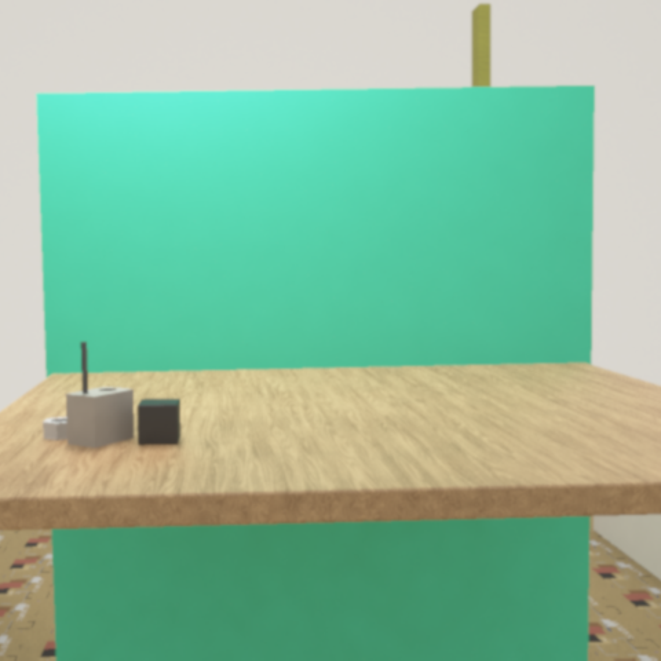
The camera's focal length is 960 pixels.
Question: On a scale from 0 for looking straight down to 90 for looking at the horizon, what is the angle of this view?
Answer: 85 deg

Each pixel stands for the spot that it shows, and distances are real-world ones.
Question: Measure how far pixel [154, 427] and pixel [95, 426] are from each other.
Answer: 7 cm

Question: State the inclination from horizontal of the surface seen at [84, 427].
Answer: 90 deg

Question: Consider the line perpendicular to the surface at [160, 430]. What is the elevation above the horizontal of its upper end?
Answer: 0 deg

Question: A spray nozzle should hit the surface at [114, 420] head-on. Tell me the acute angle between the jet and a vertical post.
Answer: 90 deg

